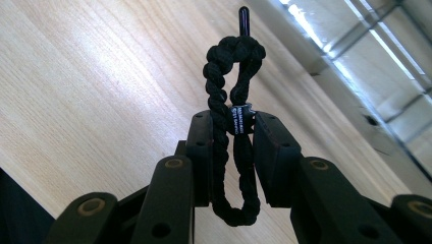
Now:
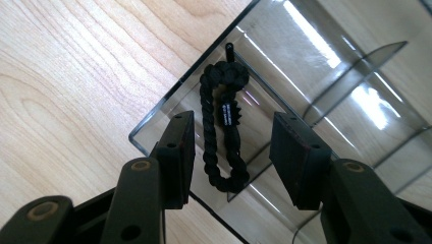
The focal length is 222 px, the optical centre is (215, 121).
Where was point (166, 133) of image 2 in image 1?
on the gripper
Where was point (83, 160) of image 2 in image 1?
[144, 48]
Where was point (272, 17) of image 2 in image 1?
out of view
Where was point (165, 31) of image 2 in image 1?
out of view
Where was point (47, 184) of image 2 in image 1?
[100, 76]
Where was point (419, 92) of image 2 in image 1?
out of view
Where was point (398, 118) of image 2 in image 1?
out of view
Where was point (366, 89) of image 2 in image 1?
out of view
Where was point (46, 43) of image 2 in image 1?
out of view
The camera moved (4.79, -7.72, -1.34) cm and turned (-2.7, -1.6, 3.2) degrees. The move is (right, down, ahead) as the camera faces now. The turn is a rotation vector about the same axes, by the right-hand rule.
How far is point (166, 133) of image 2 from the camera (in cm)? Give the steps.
Same point in image 1: it moves with the camera, so can't triangulate
Depth by eye ≈ 8.2 cm
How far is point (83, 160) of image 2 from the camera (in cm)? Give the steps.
Same point in image 1: (144, 48)
Lens distortion: small
With the camera's turn undone = (144, 48) rotated by (2.7, 1.6, -3.2) degrees = (145, 41)
Shift in y = 41 − 160 = -119 px
Pixels from centre = 41 − 121 = -80 px
Depth = (focal length × move down − pixels from centre × move ahead) ÷ shift = (222 × (-7.72) − (-80) × (-1.34)) ÷ (-119) = (-1713.84 − 107.2) ÷ (-119) = -1821.04 ÷ (-119) = 15.3 cm
